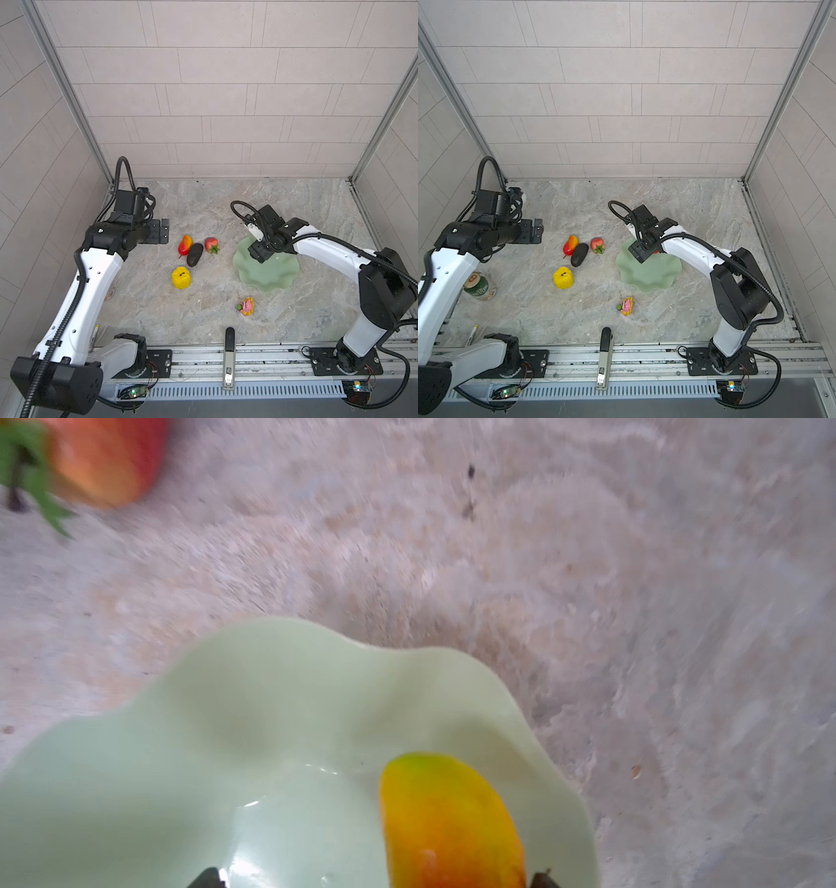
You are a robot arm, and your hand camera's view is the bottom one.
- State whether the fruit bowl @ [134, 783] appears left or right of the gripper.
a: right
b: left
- b: left
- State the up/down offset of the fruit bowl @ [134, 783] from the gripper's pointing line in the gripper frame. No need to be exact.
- up: 6mm
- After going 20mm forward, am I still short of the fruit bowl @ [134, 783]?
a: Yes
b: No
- a: Yes
